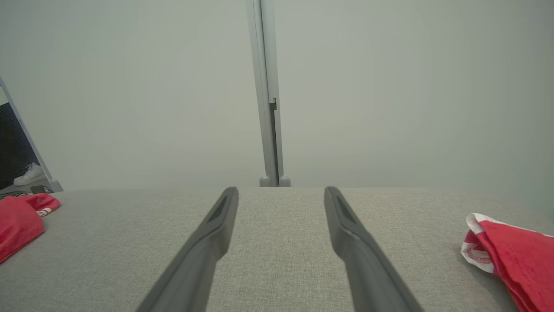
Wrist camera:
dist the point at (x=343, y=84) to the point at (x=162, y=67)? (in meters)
around 0.541 metres
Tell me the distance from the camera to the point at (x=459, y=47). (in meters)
around 0.516 metres
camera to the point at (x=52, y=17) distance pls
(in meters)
around 0.614 metres
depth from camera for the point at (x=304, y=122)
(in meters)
around 0.661 metres
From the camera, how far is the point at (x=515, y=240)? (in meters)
around 0.187 metres
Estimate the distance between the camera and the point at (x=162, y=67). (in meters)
around 0.644 metres
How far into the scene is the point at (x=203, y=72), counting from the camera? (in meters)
around 0.636 metres
